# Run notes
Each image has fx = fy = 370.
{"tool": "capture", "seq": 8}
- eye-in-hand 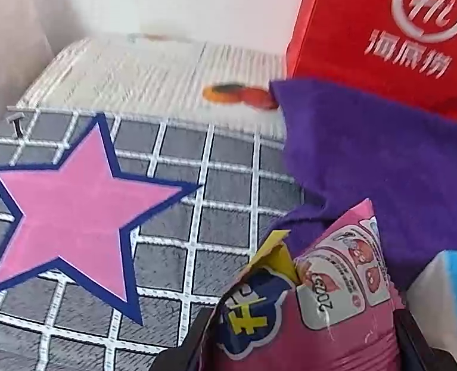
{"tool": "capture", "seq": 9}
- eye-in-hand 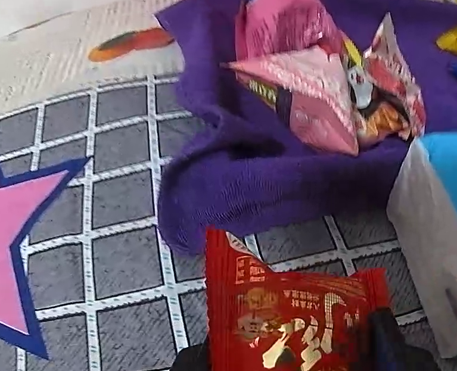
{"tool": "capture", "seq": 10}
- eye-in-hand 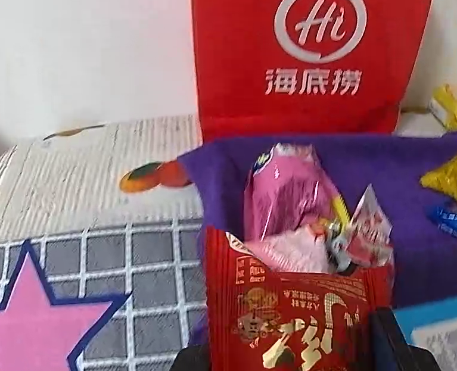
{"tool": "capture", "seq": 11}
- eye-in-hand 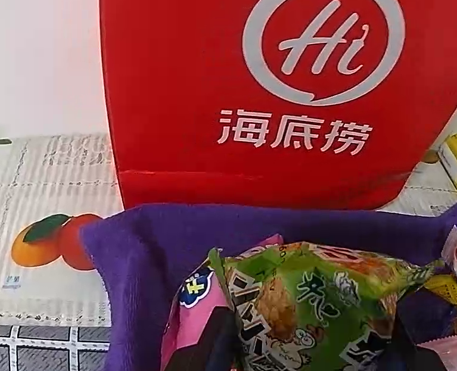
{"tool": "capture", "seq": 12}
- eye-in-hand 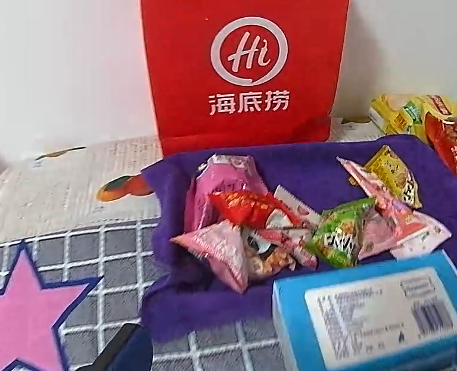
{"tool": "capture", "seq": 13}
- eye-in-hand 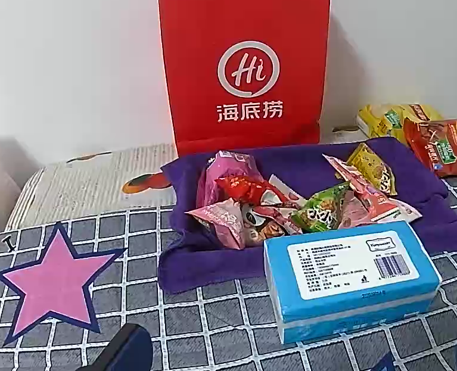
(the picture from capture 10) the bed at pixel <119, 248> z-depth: 12.0 in
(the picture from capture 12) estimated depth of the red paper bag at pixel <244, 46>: 14.9 in
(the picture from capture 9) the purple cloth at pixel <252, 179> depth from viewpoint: 6.3 in
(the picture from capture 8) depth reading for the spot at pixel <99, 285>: 8.7 in
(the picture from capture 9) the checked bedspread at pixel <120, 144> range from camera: 8.8 in
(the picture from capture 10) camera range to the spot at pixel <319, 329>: 3.7 in
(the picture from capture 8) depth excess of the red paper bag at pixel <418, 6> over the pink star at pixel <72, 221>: 1.7 in
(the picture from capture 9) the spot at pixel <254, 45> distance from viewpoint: 8.2 in
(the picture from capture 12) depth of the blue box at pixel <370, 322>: 9.1 in
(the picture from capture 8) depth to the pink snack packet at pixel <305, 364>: 2.9 in
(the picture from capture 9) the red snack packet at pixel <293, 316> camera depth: 3.8 in
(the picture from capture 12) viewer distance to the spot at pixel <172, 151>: 18.0 in
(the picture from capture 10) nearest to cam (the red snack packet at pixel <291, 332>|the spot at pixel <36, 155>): the red snack packet at pixel <291, 332>
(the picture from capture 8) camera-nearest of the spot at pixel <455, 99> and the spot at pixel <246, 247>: the spot at pixel <246, 247>
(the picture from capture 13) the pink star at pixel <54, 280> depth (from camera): 15.7 in
